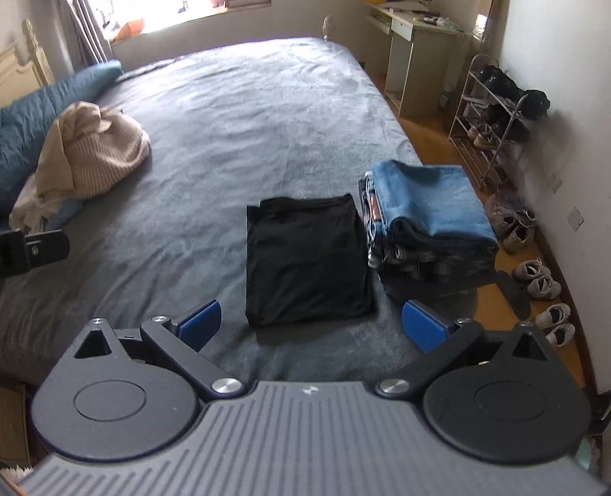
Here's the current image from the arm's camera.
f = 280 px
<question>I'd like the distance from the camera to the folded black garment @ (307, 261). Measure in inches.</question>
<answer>21.0</answer>
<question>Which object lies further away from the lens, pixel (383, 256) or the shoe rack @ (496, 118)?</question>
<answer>shoe rack @ (496, 118)</answer>
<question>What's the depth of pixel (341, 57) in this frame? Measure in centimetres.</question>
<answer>115.9</answer>
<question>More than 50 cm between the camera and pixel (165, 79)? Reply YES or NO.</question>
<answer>YES</answer>
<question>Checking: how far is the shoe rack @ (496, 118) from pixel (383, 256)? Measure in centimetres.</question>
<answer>110.8</answer>
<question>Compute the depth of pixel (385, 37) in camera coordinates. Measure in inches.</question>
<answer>61.3</answer>
